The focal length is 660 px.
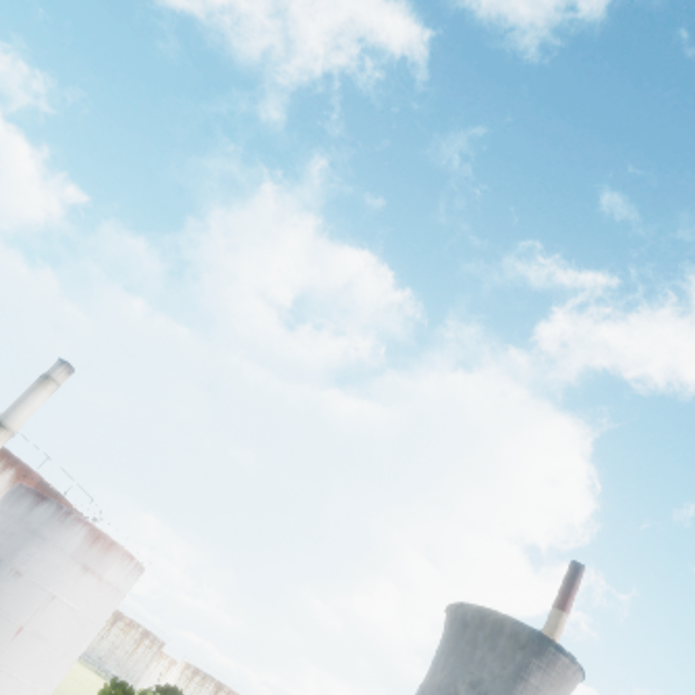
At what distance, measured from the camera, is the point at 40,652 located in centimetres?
5006

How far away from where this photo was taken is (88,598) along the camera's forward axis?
5277 centimetres

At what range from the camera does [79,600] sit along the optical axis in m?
52.2

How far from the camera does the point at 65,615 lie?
51421mm

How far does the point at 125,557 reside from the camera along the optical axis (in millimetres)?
55121

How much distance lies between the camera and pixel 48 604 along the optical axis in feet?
166

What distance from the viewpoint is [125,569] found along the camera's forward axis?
181ft
